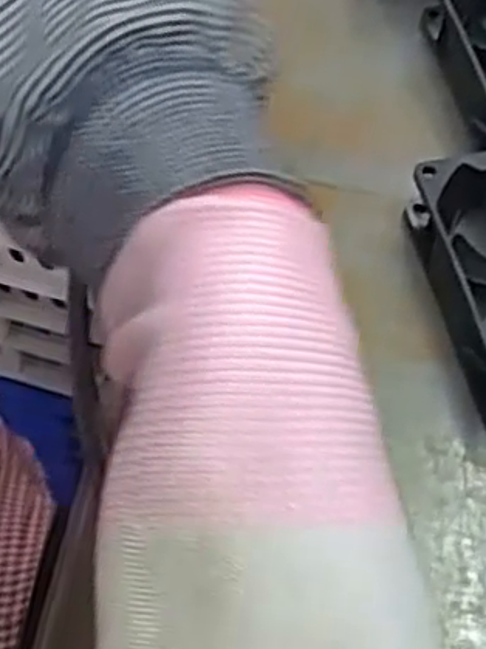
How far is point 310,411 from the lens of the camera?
0.583 feet

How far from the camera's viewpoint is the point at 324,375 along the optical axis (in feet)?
0.594

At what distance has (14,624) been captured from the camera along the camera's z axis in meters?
0.381

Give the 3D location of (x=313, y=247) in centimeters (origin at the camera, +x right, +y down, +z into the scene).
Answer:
(1.4, -1.5, 18.5)

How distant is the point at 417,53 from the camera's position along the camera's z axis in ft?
1.297

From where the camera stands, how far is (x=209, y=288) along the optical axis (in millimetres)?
174

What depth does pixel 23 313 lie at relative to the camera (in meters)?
0.668

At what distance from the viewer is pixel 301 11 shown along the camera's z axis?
1.394 ft

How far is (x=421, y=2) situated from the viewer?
40.2 centimetres

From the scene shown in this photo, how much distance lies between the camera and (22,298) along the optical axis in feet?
2.158
